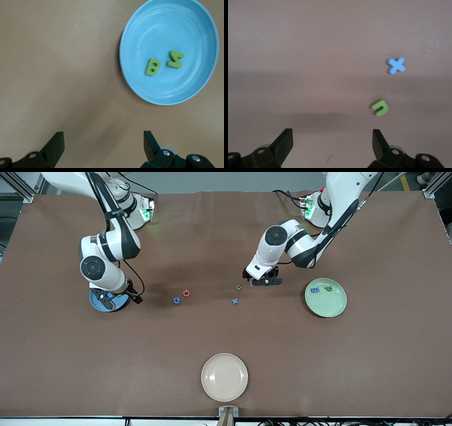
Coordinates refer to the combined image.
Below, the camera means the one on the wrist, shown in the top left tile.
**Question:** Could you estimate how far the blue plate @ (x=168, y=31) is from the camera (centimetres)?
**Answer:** 26.0 centimetres

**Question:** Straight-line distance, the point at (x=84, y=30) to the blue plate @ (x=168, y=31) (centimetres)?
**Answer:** 15.8 centimetres

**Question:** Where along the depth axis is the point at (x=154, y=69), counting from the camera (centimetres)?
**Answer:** 25.9 centimetres

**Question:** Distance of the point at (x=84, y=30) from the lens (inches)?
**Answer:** 9.3 inches

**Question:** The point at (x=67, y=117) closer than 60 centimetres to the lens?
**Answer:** Yes

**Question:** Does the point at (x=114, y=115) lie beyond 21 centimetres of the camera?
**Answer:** Yes

